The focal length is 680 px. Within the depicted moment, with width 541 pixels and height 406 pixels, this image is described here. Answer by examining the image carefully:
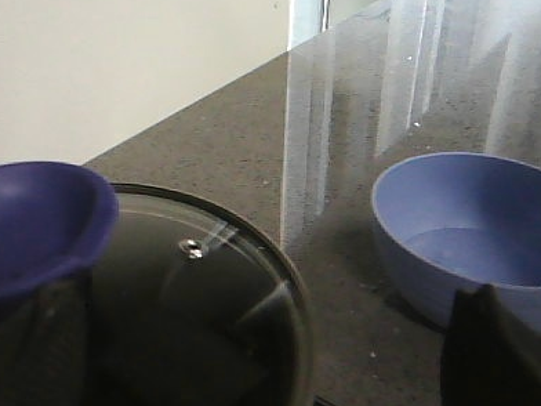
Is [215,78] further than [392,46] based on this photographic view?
No

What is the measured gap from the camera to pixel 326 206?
543mm

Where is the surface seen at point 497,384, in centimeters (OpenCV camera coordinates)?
(3.0, 2.4, 9.4)

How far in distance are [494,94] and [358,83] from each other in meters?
0.14

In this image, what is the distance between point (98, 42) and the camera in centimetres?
53.6

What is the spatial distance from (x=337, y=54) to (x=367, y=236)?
350mm

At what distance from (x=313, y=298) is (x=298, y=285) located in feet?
0.70

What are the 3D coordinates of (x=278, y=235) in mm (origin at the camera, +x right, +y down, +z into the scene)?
(6, 24, 508)

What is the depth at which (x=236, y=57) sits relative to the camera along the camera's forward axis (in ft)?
2.33

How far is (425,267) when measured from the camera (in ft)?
1.27

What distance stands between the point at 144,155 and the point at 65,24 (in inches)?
5.30

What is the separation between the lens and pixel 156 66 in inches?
23.89

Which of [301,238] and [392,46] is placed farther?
[392,46]

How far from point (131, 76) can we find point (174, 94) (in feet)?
0.22

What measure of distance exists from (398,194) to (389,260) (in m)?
0.07

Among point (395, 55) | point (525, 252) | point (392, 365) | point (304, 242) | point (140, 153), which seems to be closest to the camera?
point (392, 365)

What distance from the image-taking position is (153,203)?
0.28 m

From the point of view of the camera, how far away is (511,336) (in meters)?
0.10

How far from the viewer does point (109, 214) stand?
196 mm

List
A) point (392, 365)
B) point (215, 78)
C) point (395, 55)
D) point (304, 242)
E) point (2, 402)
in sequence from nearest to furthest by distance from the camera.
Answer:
point (2, 402) → point (392, 365) → point (304, 242) → point (215, 78) → point (395, 55)

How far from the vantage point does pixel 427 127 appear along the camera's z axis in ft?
2.15

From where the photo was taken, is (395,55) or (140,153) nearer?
(140,153)

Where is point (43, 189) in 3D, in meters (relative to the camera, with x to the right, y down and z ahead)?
(-0.070, -0.004, 0.210)
